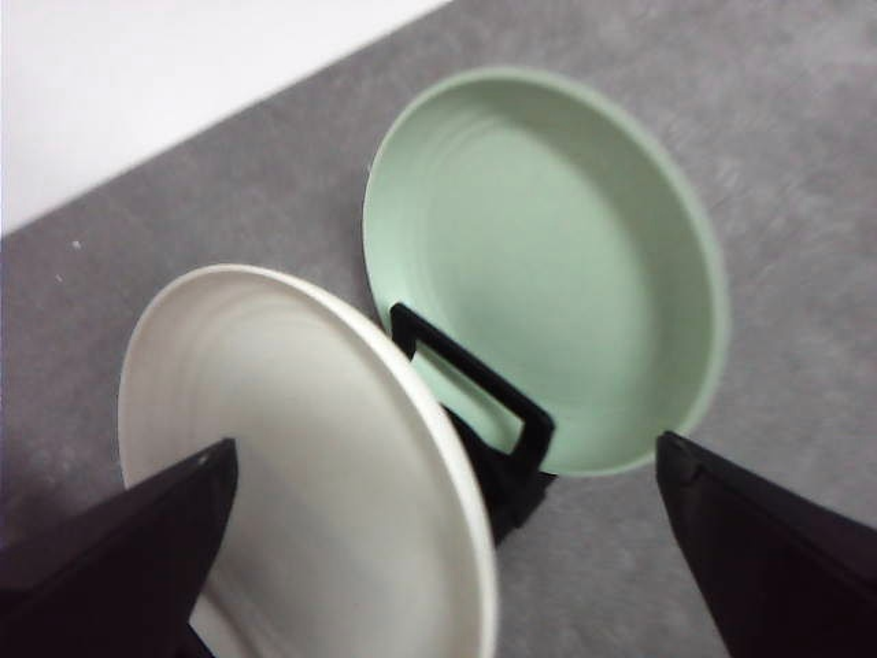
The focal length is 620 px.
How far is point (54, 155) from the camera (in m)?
0.470
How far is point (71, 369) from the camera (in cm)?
40.5
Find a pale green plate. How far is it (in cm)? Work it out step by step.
Pixel: (535, 225)
Edge pixels: (397, 120), (707, 403)
Apparent span = sqrt((707 - 397)^2 + (403 - 120)^2) = 420 px
Actual span ≈ 20.3 cm
Depth = focal length * actual span / apparent span = 620 * 20.3 / 420 = 30.0 cm
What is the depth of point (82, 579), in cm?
8.0
